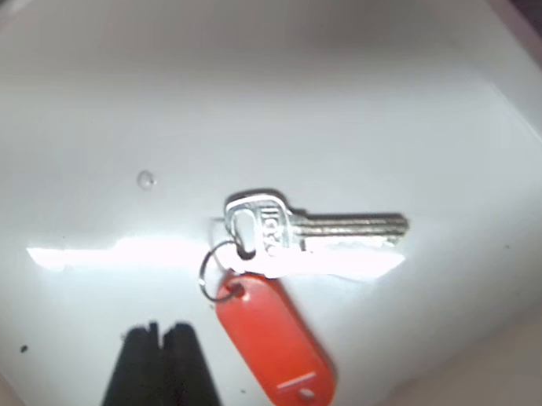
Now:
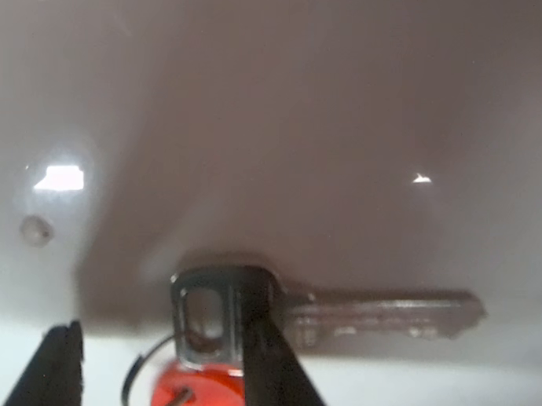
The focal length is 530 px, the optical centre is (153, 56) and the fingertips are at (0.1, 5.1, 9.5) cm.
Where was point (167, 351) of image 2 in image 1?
[224, 252]
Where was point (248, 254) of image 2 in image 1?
[268, 193]
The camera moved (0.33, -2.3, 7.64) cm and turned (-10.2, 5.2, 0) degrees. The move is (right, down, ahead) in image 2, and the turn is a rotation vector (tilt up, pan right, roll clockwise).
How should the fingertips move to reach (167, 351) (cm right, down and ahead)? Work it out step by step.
In image 1: (224, 252)
Lens distortion: small
With the camera's turn undone = (224, 252) rotated by (10.2, -5.2, 0) degrees = (173, 149)
Disparity in y = 149 − 351 = -202 px
Pixels from centre = 149 − 56 = 93 px
Depth = (focal length × move down − pixels from centre × move ahead) / disparity = (530 × (-2.3) − 93 × 7.64) / (-202) = (-1219 − 710.52) / (-202) = -1929.52 / (-202) = 9.6 cm
Right of the camera ≈ 0.3 cm
Down from the camera ≈ 5.0 cm
From the fingertips = (right, down, depth) − fingertips = (0.3, 5.0, 9.6) − (0.1, 5.1, 9.5) = (0.2, -0.1, 0.1) cm
If I closed now, would that point be between the fingertips? yes
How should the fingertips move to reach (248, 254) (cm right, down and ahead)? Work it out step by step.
In image 1: (268, 193)
Lens distortion: small
With the camera's turn undone = (268, 193) rotated by (10.2, -5.2, 0) degrees = (216, 94)
Disparity in y = 94 − 254 = -160 px
Pixels from centre = 94 − 56 = 38 px
Depth = (focal length × move down − pixels from centre × move ahead) / disparity = (530 × (-2.3) − 38 × 7.64) / (-160) = (-1219 − 290.32) / (-160) = -1509.32 / (-160) = 9.4 cm
Right of the camera ≈ 1.7 cm
Down from the camera ≈ 3.3 cm
From the fingertips = (right, down, depth) − fingertips = (1.7, 3.3, 9.4) − (0.1, 5.1, 9.5) = (1.6, -1.8, -0.1) cm
If I closed now, would that point be between the fingertips? maybe
